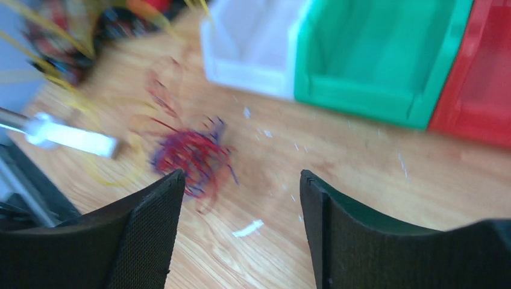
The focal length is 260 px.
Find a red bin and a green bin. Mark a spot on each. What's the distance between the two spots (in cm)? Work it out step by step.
Red bin: pixel (472, 111), depth ≈ 19.1 cm
Green bin: pixel (378, 45), depth ≈ 28.8 cm
Offset in the image plane ≈ 8.9 cm
Depth offset = 28.8 - 19.1 = 9.7 cm
Total distance = √(offset in the image plane² + depth offset²) = √(8.9² + 9.7²) = 13.2 cm
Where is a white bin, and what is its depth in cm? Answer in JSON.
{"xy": [249, 38], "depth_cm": 35.8}
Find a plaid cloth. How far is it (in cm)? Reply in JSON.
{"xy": [96, 23], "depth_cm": 44.3}
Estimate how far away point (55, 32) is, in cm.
41.4
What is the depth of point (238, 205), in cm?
28.0
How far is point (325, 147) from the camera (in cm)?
26.9
